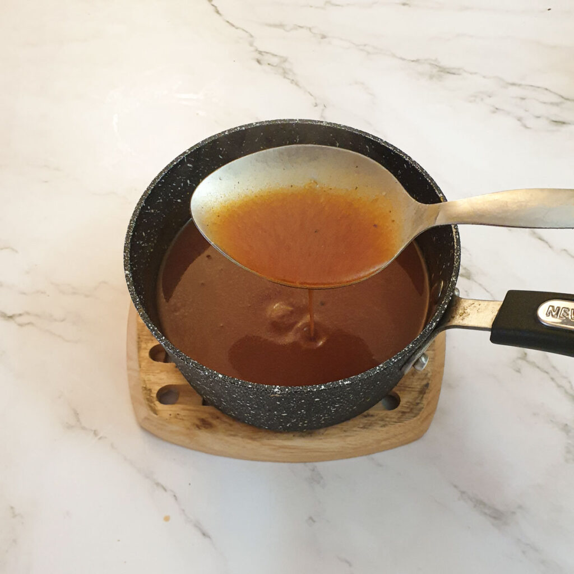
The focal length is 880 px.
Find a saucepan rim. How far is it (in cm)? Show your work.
Pixel: (307, 388)
Opposite edges: (123, 253), (454, 289)
Apparent span = sqrt((454 - 123)^2 + (289 - 253)^2) = 333 px
Actual span: about 16.2 cm
Depth = focal length * actual span / apparent span = 880 * 16.2 / 333 = 42.8 cm
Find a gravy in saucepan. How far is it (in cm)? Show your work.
Pixel: (281, 317)
Opposite edges: (157, 304), (421, 327)
Apparent span = sqrt((421 - 157)^2 + (327 - 304)^2) = 265 px
Actual span: about 15.1 cm
Depth = focal length * actual span / apparent span = 880 * 15.1 / 265 = 50.1 cm
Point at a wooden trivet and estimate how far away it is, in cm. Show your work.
Pixel: (260, 444)
Opposite edges: (132, 401), (428, 426)
Apparent span = sqrt((428 - 132)^2 + (426 - 401)^2) = 297 px
Actual span: about 16.9 cm
Depth = focal length * actual span / apparent span = 880 * 16.9 / 297 = 50.1 cm
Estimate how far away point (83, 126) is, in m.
0.637
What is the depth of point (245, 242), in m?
0.476
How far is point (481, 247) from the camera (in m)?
0.575
